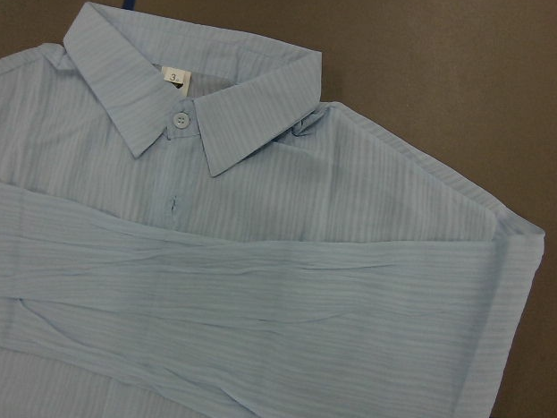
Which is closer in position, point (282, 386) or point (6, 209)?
point (282, 386)

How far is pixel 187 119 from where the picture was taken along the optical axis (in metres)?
0.33

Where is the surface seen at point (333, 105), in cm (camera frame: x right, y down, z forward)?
(4.2, -8.0, 31.7)

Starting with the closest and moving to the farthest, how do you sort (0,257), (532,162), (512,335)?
(512,335), (532,162), (0,257)

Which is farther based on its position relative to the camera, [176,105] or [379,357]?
[176,105]

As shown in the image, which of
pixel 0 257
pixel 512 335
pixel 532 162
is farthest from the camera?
pixel 0 257

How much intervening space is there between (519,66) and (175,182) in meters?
0.28

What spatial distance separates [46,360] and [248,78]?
270 millimetres

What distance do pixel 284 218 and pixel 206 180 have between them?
0.227 feet

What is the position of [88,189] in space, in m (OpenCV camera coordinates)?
(-0.152, -0.016, 0.331)

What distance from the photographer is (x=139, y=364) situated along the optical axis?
0.31 metres

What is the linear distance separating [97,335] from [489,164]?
12.81 inches

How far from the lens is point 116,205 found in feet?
1.07

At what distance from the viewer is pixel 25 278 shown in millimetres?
326

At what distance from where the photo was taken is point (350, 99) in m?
0.32

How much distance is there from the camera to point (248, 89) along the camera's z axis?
32.5 cm

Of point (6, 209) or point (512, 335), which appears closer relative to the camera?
point (512, 335)

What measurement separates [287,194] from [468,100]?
15.7 centimetres

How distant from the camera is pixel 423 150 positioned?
316mm

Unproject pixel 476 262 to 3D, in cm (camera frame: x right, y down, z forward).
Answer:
(14.4, 3.9, 30.0)

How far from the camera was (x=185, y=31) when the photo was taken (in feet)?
1.11

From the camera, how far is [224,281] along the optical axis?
1.033ft

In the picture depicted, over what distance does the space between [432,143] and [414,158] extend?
1.9cm
